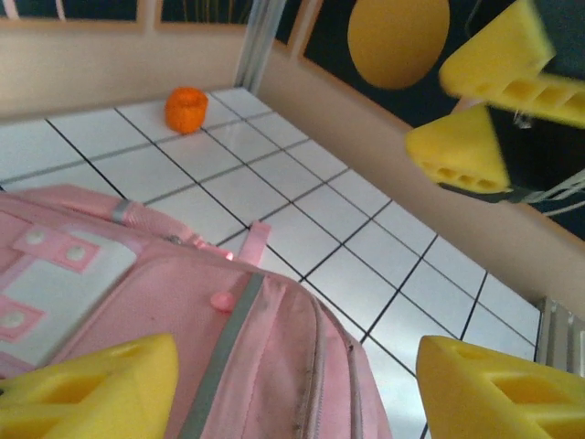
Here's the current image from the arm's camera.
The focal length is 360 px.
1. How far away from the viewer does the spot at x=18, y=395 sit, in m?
About 0.062 m.
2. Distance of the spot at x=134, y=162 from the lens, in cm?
About 49.1 cm.
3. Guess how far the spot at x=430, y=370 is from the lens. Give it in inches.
About 3.4 in.
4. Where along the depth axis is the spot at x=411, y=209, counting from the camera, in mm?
About 700 mm.
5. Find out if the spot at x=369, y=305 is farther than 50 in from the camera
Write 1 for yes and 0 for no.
0
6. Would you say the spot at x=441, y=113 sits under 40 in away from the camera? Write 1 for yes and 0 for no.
1
